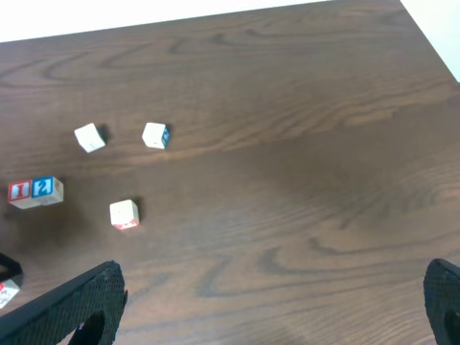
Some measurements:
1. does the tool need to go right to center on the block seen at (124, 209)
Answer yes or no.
No.
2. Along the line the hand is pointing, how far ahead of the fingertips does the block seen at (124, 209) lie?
The block seen at (124, 209): 0.306 m.
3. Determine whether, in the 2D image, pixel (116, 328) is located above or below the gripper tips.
Pixel (116, 328) appears below the gripper tips in the 2D image.
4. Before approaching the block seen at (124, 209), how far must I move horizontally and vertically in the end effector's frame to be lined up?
Go 0.210 m left and 0.163 m down.
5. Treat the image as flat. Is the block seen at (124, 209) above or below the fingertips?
In the image, the block seen at (124, 209) is above the fingertips.
